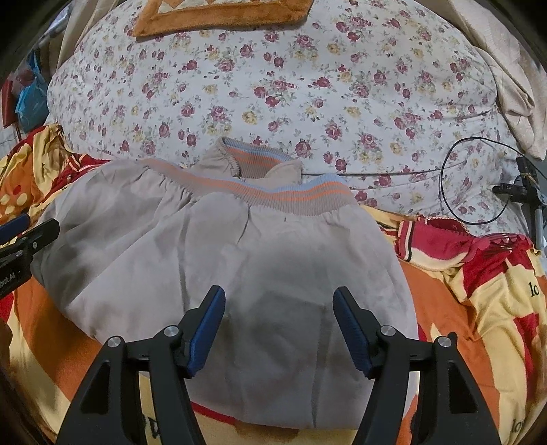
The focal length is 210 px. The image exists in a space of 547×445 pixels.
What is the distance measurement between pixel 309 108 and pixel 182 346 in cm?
36.3

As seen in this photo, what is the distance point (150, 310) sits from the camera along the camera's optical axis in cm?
11.0

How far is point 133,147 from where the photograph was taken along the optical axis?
0.33 metres

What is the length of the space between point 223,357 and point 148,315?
0.05 meters

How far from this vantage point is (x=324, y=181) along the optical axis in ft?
0.83

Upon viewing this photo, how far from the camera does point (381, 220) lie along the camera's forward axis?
12.98 inches

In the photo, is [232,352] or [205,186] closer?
[232,352]

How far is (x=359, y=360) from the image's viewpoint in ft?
0.23

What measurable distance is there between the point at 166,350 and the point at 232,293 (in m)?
0.08

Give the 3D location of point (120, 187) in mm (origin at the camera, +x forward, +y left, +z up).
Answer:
(202, 193, 58)

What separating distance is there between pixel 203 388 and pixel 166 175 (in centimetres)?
24.5

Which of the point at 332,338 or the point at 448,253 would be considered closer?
the point at 332,338

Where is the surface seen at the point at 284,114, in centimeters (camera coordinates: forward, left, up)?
(31.0, -1.2, 19.9)

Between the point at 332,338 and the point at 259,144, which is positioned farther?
the point at 259,144

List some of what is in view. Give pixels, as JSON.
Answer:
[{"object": "black cable", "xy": [441, 179]}, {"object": "small stand", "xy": [527, 191]}]

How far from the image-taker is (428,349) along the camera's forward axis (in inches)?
2.39

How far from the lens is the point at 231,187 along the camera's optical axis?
26.5 cm

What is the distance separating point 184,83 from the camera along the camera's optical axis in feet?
0.98
